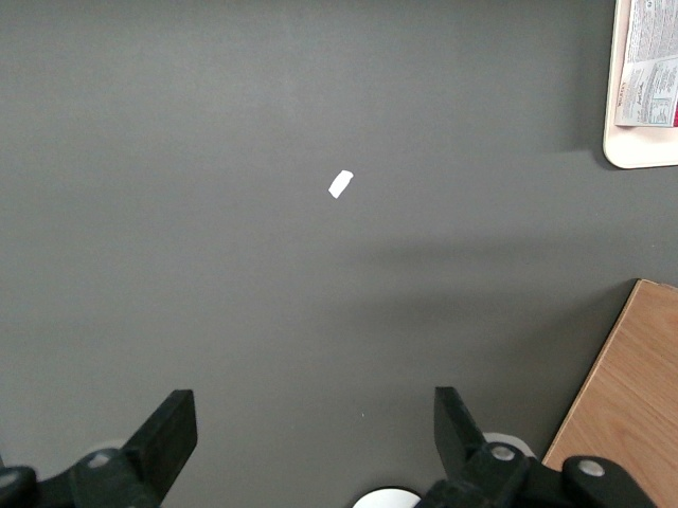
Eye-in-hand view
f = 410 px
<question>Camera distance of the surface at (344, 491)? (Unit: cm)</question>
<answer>70.1 cm</answer>
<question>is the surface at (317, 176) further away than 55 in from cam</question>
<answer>nope</answer>
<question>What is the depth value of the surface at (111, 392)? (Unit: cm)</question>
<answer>66.6 cm</answer>
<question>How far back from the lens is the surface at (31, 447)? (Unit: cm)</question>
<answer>70.2 cm</answer>
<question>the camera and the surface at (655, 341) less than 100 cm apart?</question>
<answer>yep</answer>
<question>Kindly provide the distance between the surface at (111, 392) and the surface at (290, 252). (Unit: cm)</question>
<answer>38.5 cm</answer>
